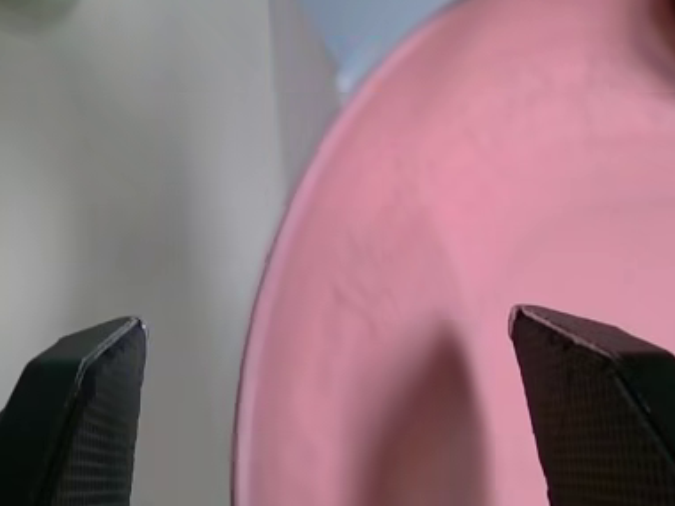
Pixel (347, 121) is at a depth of 0.099m.
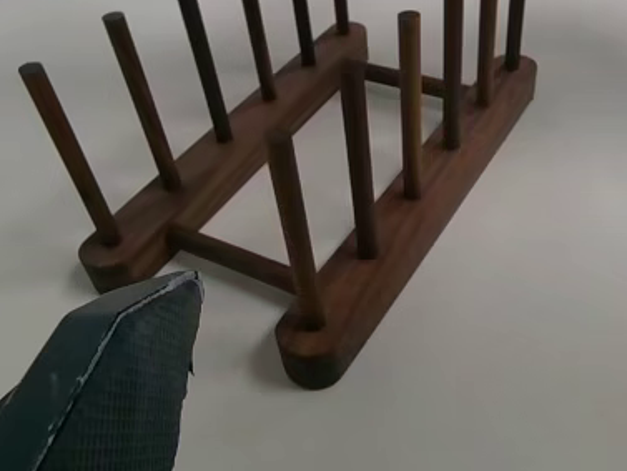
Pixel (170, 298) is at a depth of 0.093m.
